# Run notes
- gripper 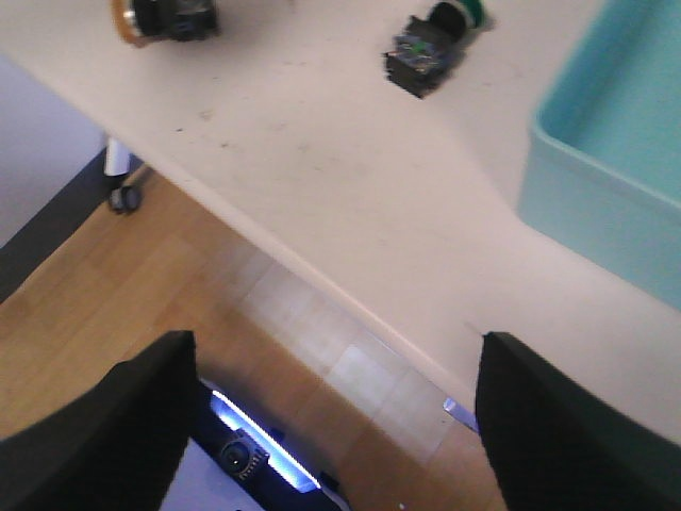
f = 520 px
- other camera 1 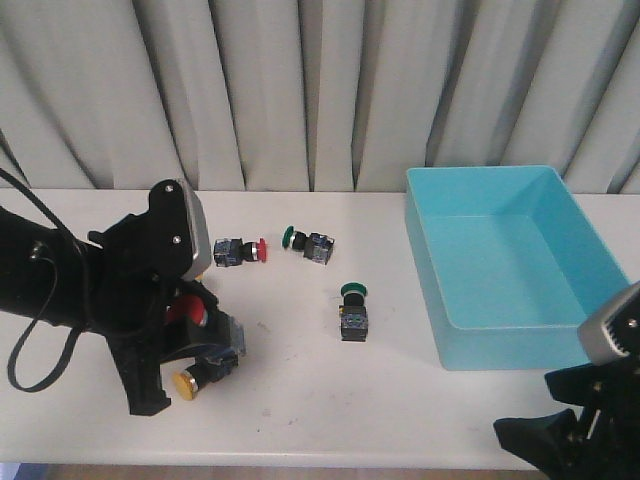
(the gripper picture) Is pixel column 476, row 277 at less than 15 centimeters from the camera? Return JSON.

{"answer": false}

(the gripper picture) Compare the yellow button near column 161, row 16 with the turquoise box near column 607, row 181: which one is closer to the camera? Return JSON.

{"answer": "turquoise box"}

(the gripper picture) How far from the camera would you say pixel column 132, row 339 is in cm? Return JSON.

{"answer_cm": 112.7}

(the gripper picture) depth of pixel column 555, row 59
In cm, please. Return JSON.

{"answer_cm": 37.2}

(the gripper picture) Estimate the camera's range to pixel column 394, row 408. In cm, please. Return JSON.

{"answer_cm": 101.2}

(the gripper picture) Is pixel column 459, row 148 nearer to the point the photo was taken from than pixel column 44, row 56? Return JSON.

{"answer": true}

